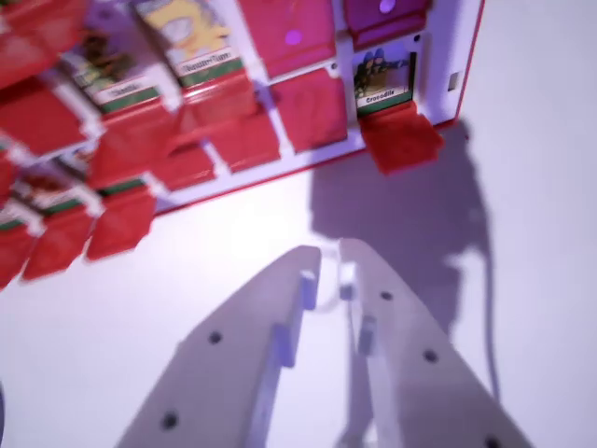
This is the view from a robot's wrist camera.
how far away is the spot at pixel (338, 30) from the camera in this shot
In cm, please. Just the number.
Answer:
11
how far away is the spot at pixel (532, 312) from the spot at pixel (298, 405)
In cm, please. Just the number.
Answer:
14
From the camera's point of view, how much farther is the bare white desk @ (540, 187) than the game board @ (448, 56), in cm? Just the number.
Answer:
5
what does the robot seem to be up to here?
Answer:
playing a guessing game with flip-up cards
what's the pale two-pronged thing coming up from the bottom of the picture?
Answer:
it's the gripper, with its two fingers nearly closed together.
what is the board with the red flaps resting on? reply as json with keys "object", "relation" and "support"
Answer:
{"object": "game board", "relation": "on", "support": "white table"}
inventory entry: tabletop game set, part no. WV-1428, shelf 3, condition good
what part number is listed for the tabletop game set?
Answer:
the part number listed is WV-1428.
